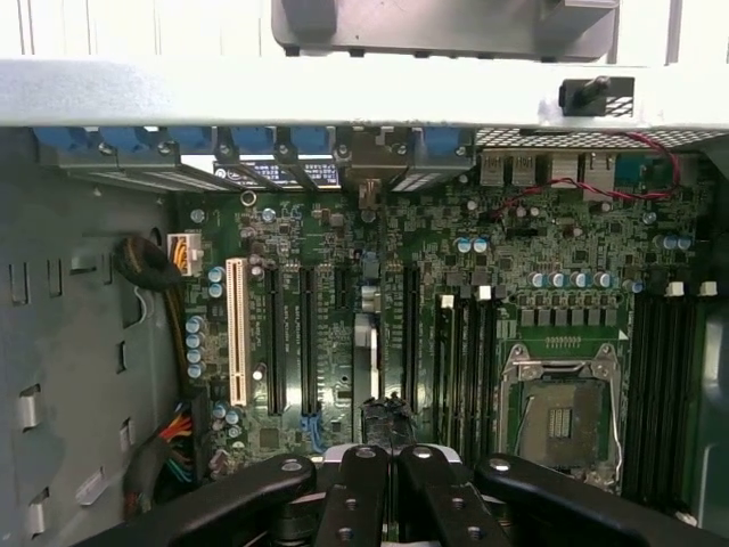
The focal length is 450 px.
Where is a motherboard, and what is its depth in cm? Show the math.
Location: (515, 321)
Edges: (186, 315), (693, 323)
Apparent size = √((693 − 186)² + (323 − 315)²) = 507 px
Physical size ≈ 31.0 cm
Distance = focal length × physical size ÷ apparent size = 450 × 31.0 ÷ 507 = 27.5 cm
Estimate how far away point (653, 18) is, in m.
0.275
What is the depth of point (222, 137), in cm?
15.3
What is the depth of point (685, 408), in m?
0.281
